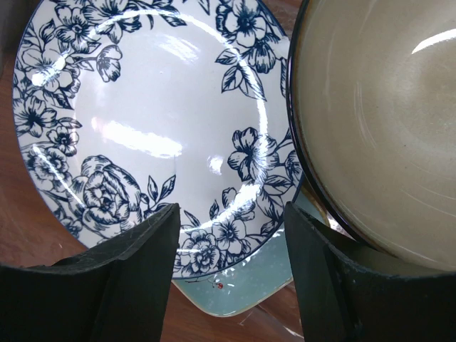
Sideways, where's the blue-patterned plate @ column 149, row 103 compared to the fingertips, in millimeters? 58 millimeters left
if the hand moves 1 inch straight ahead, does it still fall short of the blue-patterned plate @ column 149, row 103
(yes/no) yes
